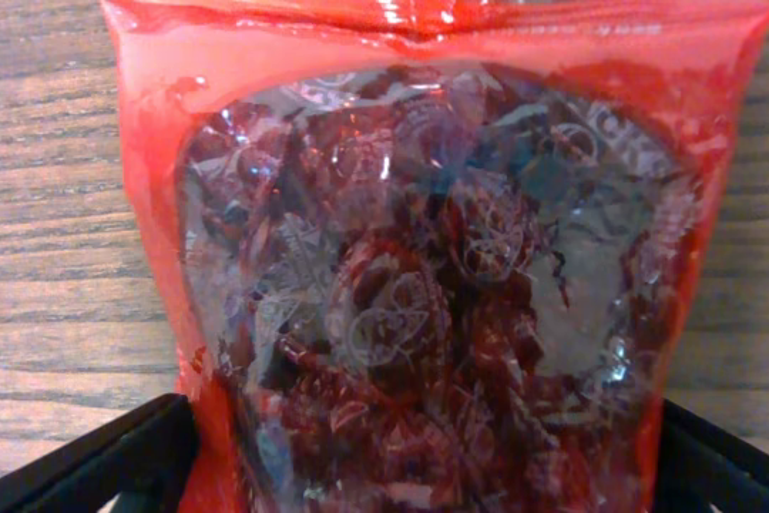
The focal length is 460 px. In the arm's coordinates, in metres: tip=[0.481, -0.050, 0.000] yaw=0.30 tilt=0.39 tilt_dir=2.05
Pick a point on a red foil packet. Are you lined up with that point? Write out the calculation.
Red foil packet: pixel (427, 170)
Spot straight below the gripper: (407, 420)
Offset right in the picture: about 0.006 m
Offset up in the picture: about 0.049 m
Picture right, in the arm's axes = (cos(yaw), sin(yaw)) = (cos(0.30), sin(0.30)) = (0.955, 0.296)
Picture up, in the arm's axes = (-sin(yaw), cos(yaw)) = (-0.296, 0.955)
Move = offset right * picture right + offset up * picture up = 0.006 * (0.955, 0.296) + 0.049 * (-0.296, 0.955) = (-0.009, 0.049) m
Target = tip + move = (0.481, -0.050) + (-0.009, 0.049) = (0.472, -0.001) m
Distance to move = sqrt((-0.009)^2 + 0.049^2) = 0.050 m
Lined up (within 0.02 m)? 0.050 >= 0.02, so no
